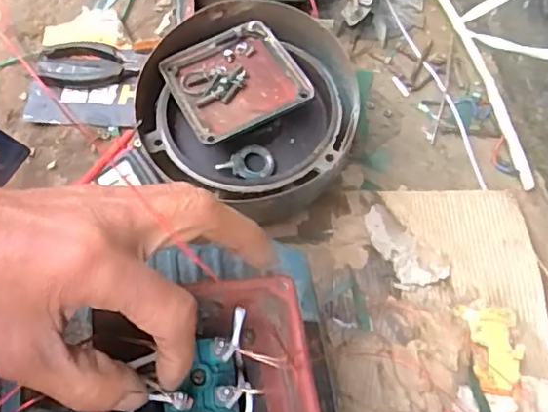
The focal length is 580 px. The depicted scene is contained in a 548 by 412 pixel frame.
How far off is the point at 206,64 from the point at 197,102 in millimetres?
45

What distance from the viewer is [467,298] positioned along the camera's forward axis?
21.15 inches

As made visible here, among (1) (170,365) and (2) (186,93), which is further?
(2) (186,93)

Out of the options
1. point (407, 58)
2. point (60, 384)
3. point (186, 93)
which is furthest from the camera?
point (407, 58)

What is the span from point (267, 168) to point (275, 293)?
221 mm

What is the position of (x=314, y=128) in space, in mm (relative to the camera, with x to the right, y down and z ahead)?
(33, -74, 544)

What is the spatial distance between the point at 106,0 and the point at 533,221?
0.510 metres

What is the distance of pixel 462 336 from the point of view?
52.7 cm

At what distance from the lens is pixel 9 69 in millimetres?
650

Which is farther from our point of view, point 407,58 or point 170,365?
point 407,58

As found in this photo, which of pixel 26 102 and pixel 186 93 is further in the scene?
pixel 26 102

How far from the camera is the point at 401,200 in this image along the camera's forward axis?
568 mm

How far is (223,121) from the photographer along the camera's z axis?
0.517 meters

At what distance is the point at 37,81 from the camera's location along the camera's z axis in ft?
2.069

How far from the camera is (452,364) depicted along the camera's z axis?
1.713ft

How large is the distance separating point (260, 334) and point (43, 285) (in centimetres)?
14.1

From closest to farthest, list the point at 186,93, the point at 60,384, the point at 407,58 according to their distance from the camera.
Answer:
the point at 60,384
the point at 186,93
the point at 407,58

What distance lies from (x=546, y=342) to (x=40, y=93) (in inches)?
21.55

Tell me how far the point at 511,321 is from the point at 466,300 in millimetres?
36

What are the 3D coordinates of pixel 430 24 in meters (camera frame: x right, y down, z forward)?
(0.166, -0.202, 0.652)

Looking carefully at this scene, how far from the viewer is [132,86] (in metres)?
0.615

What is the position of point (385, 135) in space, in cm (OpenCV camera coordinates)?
(10.6, -7.4, 60.0)

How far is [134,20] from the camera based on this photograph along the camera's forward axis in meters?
0.653
